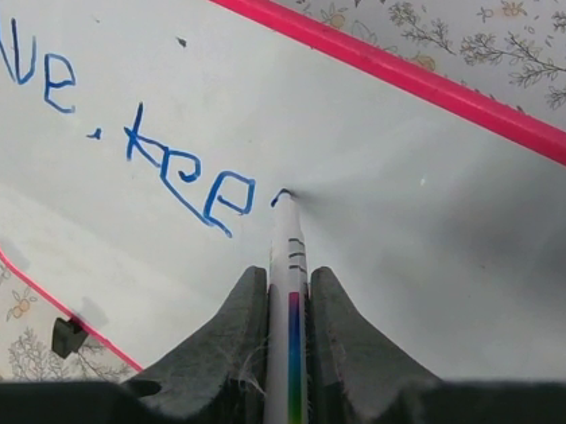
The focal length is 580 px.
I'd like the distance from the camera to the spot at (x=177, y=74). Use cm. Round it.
Roughly 20 cm

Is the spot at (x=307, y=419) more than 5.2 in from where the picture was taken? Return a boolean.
False

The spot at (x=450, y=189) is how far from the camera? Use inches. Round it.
Roughly 6 in

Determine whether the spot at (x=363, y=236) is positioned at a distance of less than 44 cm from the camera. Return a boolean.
True

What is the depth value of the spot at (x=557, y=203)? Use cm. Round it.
Roughly 14 cm

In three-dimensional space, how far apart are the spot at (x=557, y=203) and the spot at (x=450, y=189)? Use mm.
Roughly 28 mm

